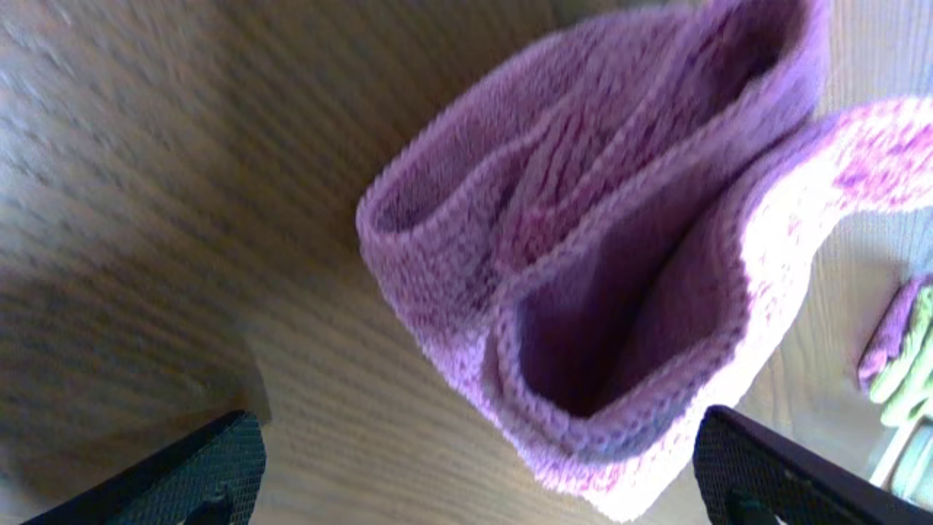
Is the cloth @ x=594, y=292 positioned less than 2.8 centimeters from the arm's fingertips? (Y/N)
N.
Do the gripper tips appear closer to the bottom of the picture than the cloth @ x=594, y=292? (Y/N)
Y.
